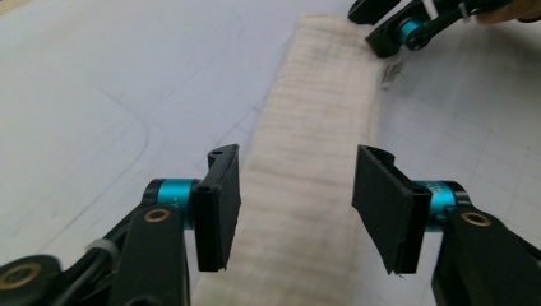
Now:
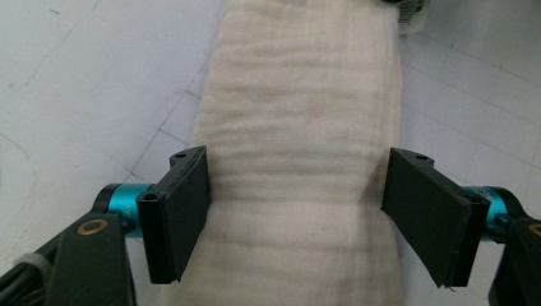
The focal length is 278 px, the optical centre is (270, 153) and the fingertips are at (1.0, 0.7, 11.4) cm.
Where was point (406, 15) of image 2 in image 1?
[391, 79]
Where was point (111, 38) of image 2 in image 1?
[216, 77]
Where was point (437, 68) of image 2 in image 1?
[411, 111]
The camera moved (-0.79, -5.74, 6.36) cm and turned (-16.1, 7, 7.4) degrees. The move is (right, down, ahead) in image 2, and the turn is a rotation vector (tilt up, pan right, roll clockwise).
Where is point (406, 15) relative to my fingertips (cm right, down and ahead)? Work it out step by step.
Match in image 1: (391, 79)
Lens distortion: small
Without the rotation = (391, 79) rotated by (16.1, -7, -7.4) degrees = (349, -23)
Disparity in x = 349 - 406 = -57 px
Pixels from centre = 349 - 270 = 79 px
Depth = (focal length * move right - pixels from centre * move ahead) / disparity = (278 * (-0.79) - 79 * 6.36) / (-57) = (-219.62 - 502.44) / (-57) = -722.06 / (-57) = 12.7 cm
Right of the camera = (x - centre x) * depth / focal length = (406 - 270) * 12.7 / 278 = 6.2 cm
Down from the camera = (y - centre y) * depth / focal length = (15 - 153) * 12.7 / 278 = -6.3 cm
From the fingertips = (right, down, depth) - fingertips = (6.2, -6.3, 12.7) - (1.0, 0.7, 11.4) = (5.2, -7.0, 1.3) cm
Is that point where the fingertips would close? no
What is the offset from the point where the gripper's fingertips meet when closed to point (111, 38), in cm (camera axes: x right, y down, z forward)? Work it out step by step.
Match in image 1: (216, 77)
Lens distortion: small
Without the rotation = (216, 77) rotated by (16.1, -7, -7.4) degrees = (153, -10)
Disparity in y = -10 - 38 = -48 px
Pixels from centre = -10 - 153 = -163 px
Depth = (focal length * move down - pixels from centre * move ahead) / disparity = (278 * (-5.74) - (-163) * 6.36) / (-48) = (-1595.72 - (-1036.68)) / (-48) = -559.04 / (-48) = 11.6 cm
Right of the camera = (x - centre x) * depth / focal length = (111 - 270) * 11.6 / 278 = -6.6 cm
Down from the camera = (y - centre y) * depth / focal length = (38 - 153) * 11.6 / 278 = -4.8 cm
From the fingertips = (right, down, depth) - fingertips = (-6.6, -4.8, 11.6) - (1.0, 0.7, 11.4) = (-7.6, -5.5, 0.2) cm
Is that point where the fingertips would close? no
